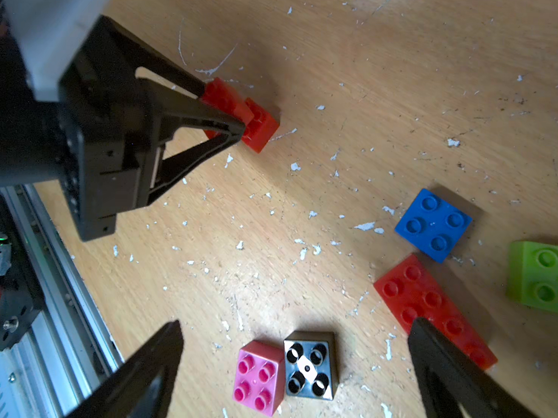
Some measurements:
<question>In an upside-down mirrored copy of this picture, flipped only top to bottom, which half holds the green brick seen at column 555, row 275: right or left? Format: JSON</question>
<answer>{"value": "right"}</answer>
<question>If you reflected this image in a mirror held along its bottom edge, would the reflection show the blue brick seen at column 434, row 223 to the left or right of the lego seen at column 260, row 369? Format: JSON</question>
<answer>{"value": "right"}</answer>
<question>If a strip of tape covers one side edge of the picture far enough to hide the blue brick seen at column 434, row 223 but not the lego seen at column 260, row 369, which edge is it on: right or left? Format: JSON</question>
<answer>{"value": "right"}</answer>
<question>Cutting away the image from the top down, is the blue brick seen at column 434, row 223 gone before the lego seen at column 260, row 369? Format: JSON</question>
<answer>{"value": "yes"}</answer>
